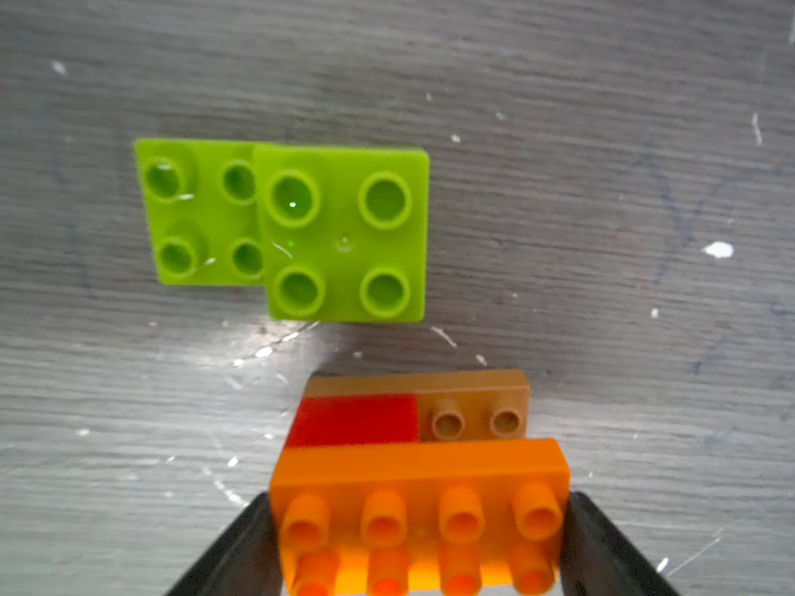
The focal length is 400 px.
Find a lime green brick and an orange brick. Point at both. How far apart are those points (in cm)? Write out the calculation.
Lime green brick: pixel (340, 201), depth ≈ 6.9 cm
Orange brick: pixel (416, 516), depth ≈ 8.1 cm
Difference across the image ≈ 5.8 cm
Depth difference = 8.1 - 6.9 = 1.2 cm
Total distance = √(difference across the image² + depth difference²) = √(5.8² + 1.2²) = 5.9 cm
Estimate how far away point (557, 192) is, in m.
0.10
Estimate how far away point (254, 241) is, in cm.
8.6
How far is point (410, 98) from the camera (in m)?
0.09
